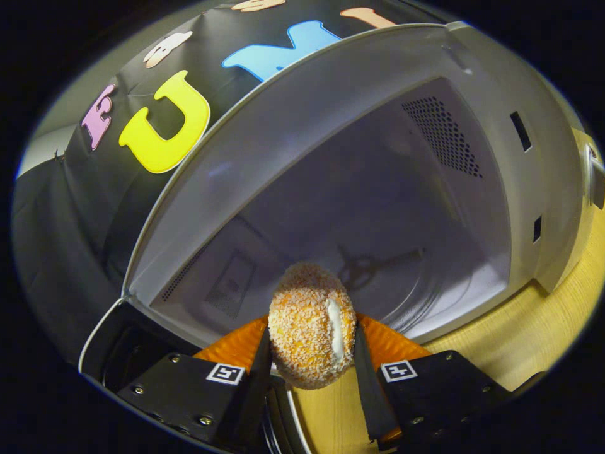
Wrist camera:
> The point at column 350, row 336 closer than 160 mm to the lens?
yep
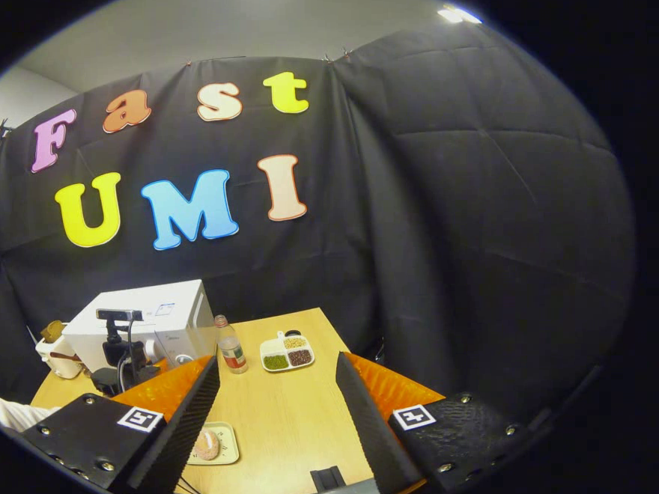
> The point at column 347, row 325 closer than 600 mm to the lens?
nope
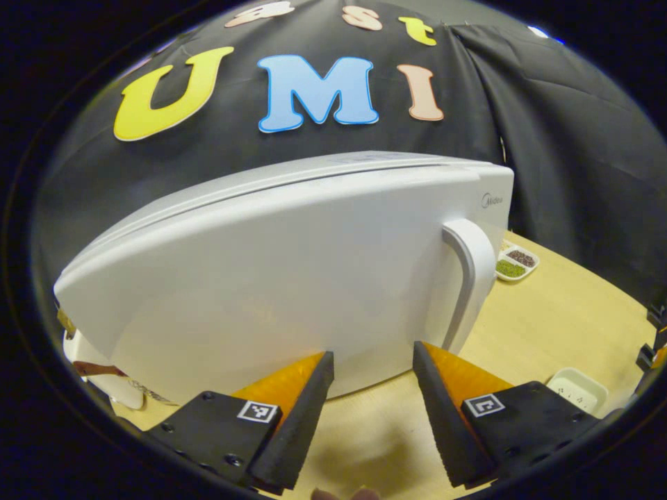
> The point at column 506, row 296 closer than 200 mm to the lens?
nope
